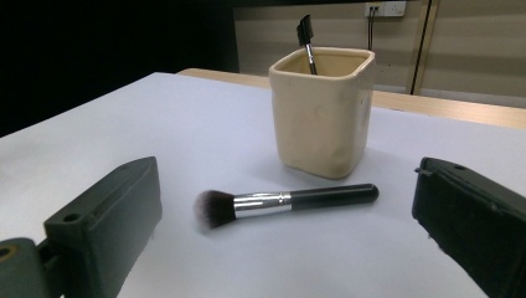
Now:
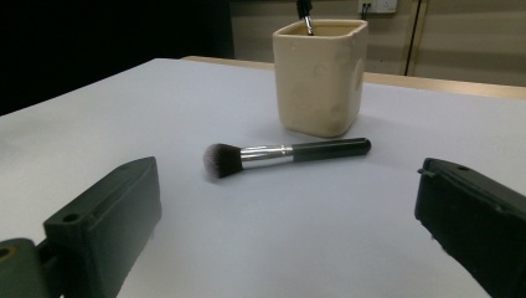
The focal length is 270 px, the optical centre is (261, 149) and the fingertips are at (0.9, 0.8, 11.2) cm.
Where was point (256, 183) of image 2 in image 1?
[250, 235]
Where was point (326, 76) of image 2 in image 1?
[329, 118]
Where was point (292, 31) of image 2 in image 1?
[291, 61]
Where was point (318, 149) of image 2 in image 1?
[319, 197]
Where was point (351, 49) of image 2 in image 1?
[356, 87]
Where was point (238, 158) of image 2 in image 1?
[231, 207]
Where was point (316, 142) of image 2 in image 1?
[318, 188]
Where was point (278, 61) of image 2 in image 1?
[276, 100]
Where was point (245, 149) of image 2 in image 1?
[238, 197]
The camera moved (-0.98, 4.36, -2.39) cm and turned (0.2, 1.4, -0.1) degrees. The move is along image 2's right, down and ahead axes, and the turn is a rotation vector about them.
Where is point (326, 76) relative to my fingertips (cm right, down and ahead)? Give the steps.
Match in image 1: (329, 118)
Lens distortion: small
With the camera's turn undone = (329, 118) rotated by (-0.2, -1.4, 0.1) degrees = (322, 119)
Disparity in y = 119 − 76 = 43 px
Pixels from centre = 119 − 149 = -30 px
Depth = (focal length × move down − pixels from centre × move ahead) ÷ disparity = (270 × 4.36 − (-30) × (-2.39)) ÷ 43 = (1177.2 − 71.7) ÷ 43 = 1105.5 ÷ 43 = 25.7 cm
Right of the camera = (x − centre x) × depth ÷ focal length = (326 − 261) × 25.7 ÷ 270 = 6.2 cm
Down from the camera = (y − centre y) × depth ÷ focal length = (76 − 149) × 25.7 ÷ 270 = -6.9 cm
From the fingertips = (right, down, depth) − fingertips = (6.2, -6.9, 25.7) − (0.9, 0.8, 11.2) = (5.3, -7.7, 14.5) cm
Would the fingertips close on that exact spot? no
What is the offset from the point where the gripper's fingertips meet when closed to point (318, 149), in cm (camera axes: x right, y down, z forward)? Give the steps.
Match in image 1: (319, 197)
Lens distortion: small
With the camera's turn undone = (319, 197) rotated by (-0.2, -1.4, 0.1) degrees = (312, 198)
Disparity in y = 198 − 149 = 49 px
Pixels from centre = 198 − 149 = 49 px
Depth = (focal length × move down − pixels from centre × move ahead) ÷ disparity = (270 × 4.36 − 49 × (-2.39)) ÷ 49 = (1177.2 − (-117.11)) ÷ 49 = 1294.31 ÷ 49 = 26.4 cm
Right of the camera = (x − centre x) × depth ÷ focal length = (318 − 261) × 26.4 ÷ 270 = 5.6 cm
Down from the camera = (y − centre y) × depth ÷ focal length = (149 − 149) × 26.4 ÷ 270 = 0.0 cm
From the fingertips = (right, down, depth) − fingertips = (5.6, 0.0, 26.4) − (0.9, 0.8, 11.2) = (4.7, -0.8, 15.2) cm
Would the fingertips close on that exact spot? no
